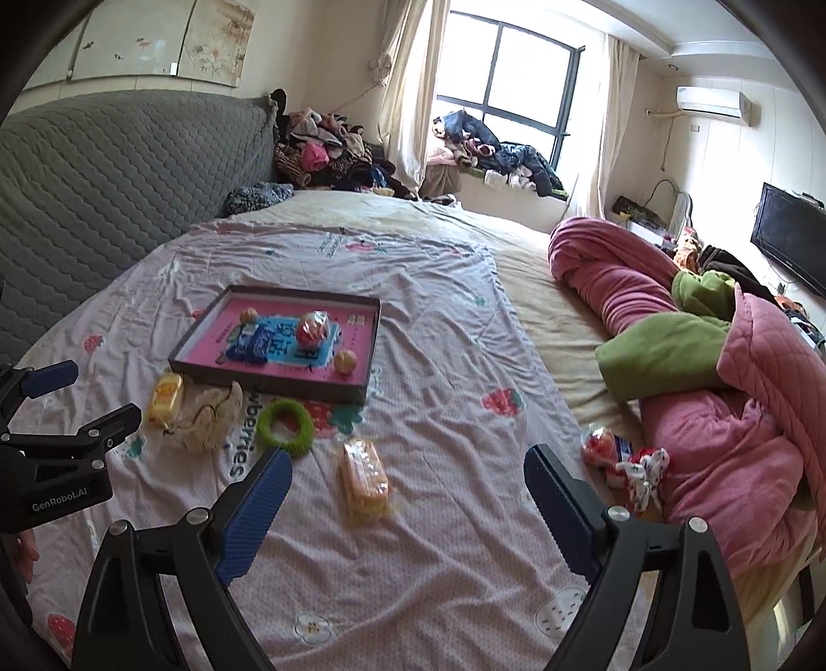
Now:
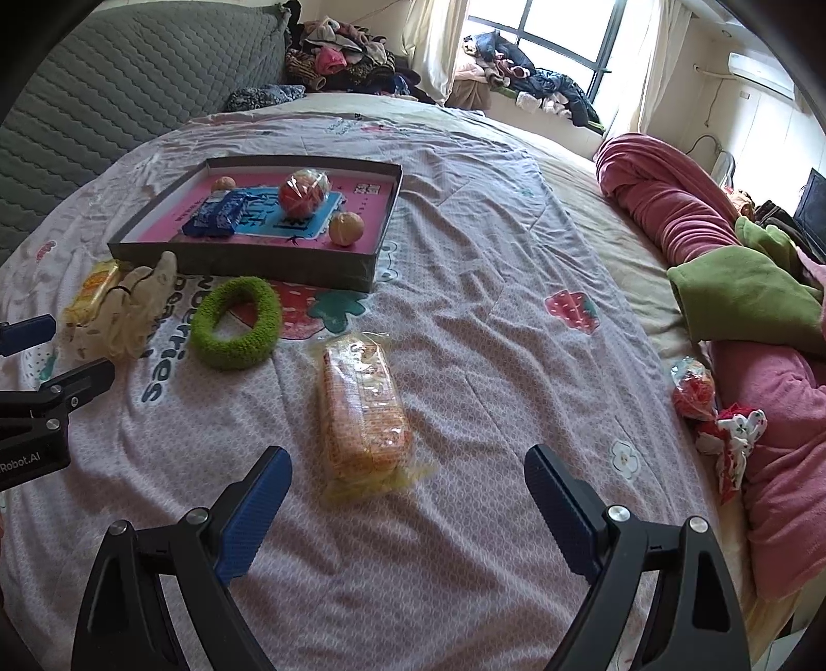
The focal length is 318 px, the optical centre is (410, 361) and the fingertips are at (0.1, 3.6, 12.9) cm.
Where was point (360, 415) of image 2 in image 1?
[365, 479]
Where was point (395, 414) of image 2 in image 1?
[383, 477]
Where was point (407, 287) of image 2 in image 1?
[387, 401]
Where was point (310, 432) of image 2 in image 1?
[339, 489]
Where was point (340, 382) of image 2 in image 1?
[354, 464]
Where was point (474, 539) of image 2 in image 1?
[429, 540]
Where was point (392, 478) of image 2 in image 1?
[383, 510]
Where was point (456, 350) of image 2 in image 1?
[417, 441]
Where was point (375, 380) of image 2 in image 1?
[371, 461]
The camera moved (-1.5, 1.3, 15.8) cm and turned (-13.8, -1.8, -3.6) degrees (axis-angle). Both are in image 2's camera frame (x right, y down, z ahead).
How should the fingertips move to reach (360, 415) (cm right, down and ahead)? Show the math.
Same point in image 1: (365, 479)
Lens distortion: too large to triangulate
Estimated depth: about 14.4 cm
Right of the camera = (x - centre x) * depth / focal length = (360 - 410) * 14.4 / 318 = -2.3 cm
Down from the camera = (y - centre y) * depth / focal length = (415 - 361) * 14.4 / 318 = 2.4 cm
From the fingertips = (right, down, depth) - fingertips = (-2.3, 2.4, 14.4) - (0.1, 3.6, 12.9) = (-2.4, -1.2, 1.5) cm
Between the fingers? no
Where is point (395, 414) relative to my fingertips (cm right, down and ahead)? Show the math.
Same point in image 1: (383, 477)
Lens distortion: too large to triangulate
Estimated depth: about 15.0 cm
Right of the camera = (x - centre x) * depth / focal length = (395 - 410) * 15.0 / 318 = -0.7 cm
Down from the camera = (y - centre y) * depth / focal length = (414 - 361) * 15.0 / 318 = 2.5 cm
From the fingertips = (right, down, depth) - fingertips = (-0.7, 2.5, 15.0) - (0.1, 3.6, 12.9) = (-0.8, -1.1, 2.1) cm
Between the fingers? no
